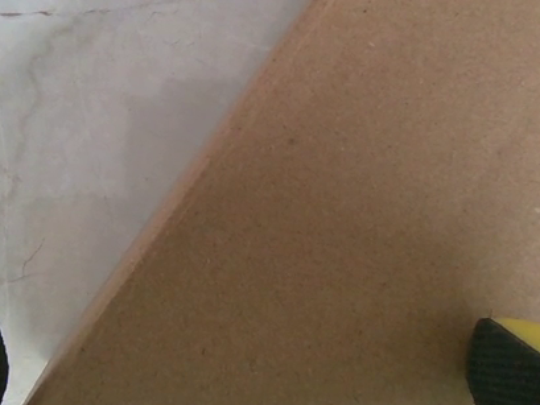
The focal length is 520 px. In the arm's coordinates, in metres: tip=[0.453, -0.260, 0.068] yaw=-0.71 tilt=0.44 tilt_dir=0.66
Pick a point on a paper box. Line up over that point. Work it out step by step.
Paper box: at (409, 165)
Spot straight below the gripper: (234, 348)
Gap right in the picture ~ 0.029 m
Gap up in the picture ~ 0.033 m
Picture right, in the arm's axes = (cos(yaw), sin(yaw)) = (cos(-0.71), sin(-0.71)) = (0.758, -0.652)
Picture up, in the arm's axes = (-sin(yaw), cos(yaw)) = (0.652, 0.758)
Move = gap right * picture right + gap up * picture up = 0.029 * (0.758, -0.652) + 0.033 * (0.652, 0.758) = (0.043, 0.006) m
New position = tip + move = (0.453, -0.260) + (0.043, 0.006) = (0.496, -0.254) m
Length of the move = sqrt(0.043**2 + 0.006**2) = 0.043 m
Lined up before the move (within 0.02 m)? 0.043 >= 0.02, so no
